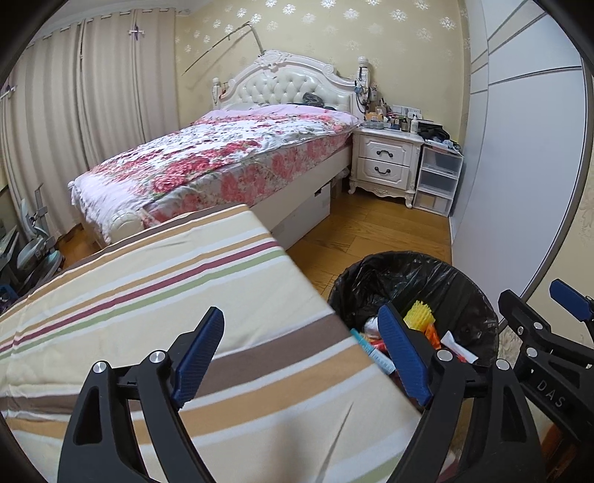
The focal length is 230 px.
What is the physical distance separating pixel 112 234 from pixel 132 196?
0.14 m

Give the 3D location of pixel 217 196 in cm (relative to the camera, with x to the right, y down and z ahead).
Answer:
(-26.5, -17.0, 68.5)

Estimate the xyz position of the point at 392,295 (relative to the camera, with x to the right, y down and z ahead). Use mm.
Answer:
(155, 77, 357)

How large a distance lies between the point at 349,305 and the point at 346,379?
0.618 ft

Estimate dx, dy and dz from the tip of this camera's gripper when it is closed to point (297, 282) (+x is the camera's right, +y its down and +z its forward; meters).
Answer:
(-0.003, 0.000, 0.106)

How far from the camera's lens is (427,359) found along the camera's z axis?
0.226 feet

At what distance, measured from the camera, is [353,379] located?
0.508 feet

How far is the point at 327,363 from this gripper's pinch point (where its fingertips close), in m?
0.07

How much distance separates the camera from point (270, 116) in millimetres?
1575

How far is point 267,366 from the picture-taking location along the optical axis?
0.17 metres

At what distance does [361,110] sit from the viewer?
66.22 inches

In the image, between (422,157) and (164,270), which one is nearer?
(164,270)

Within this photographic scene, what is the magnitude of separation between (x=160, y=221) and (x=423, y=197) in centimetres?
175.8

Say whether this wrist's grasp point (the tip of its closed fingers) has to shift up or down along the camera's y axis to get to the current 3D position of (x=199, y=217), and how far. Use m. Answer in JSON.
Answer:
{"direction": "up", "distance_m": 0.089}

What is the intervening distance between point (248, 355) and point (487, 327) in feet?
1.11

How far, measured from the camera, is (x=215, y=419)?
0.13 m

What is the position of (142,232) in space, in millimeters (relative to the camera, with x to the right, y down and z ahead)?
(-288, -31, 341)

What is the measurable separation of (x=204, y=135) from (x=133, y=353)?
1.36 metres

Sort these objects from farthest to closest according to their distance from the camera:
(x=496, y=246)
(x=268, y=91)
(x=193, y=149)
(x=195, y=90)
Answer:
(x=195, y=90)
(x=268, y=91)
(x=193, y=149)
(x=496, y=246)

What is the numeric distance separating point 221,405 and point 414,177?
178.5 centimetres

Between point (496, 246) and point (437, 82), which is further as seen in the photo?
point (437, 82)

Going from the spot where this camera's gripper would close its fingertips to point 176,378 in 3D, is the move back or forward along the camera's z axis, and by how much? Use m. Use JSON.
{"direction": "back", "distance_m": 0.070}

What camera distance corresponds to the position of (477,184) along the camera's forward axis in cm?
89.3

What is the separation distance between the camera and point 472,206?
37.63 inches

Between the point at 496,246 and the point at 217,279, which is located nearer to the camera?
the point at 217,279

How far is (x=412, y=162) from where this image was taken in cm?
145.2

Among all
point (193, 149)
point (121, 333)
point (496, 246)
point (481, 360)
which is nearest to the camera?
point (121, 333)
